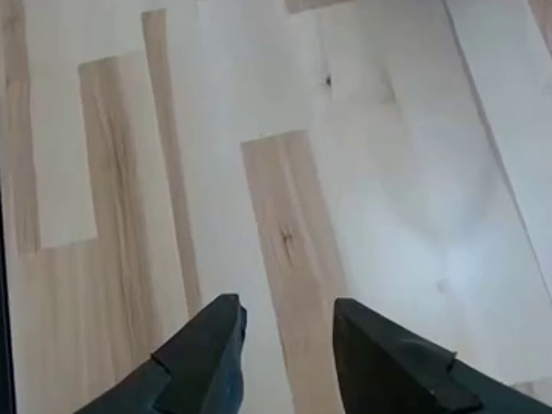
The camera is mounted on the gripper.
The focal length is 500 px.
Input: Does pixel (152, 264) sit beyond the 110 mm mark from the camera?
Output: Yes.
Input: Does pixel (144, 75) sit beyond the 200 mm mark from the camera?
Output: Yes.
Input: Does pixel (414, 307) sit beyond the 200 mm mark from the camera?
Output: Yes.
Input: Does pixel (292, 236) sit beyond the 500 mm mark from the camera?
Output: No.
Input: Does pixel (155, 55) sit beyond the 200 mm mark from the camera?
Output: Yes.
